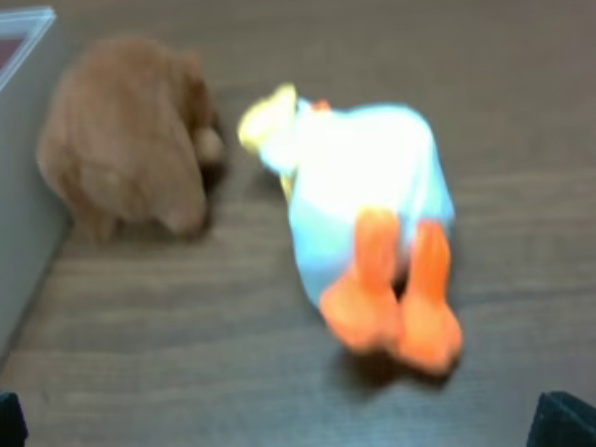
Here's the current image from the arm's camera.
how far to strafe and how far to raise or lower to aim at the duck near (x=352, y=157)
Report lengths in centimetres. Reply in plain English. To face the duck head-on, the hand should translate 3.3 cm right and 0.7 cm up.
How far should I advance the hand so its fingertips are level with the duck? Report lengths in centimetres. Reply in plain English. The remaining forward travel before the fingers are even with the duck is 14.0 cm.
Where does the brown soft toy sit, left or right, with respect to the gripper? Reply in plain English. The brown soft toy lies to the gripper's left.
Suppose you drive the end effector forward by 41 cm. Would you still come up short of the brown soft toy? True or false? false
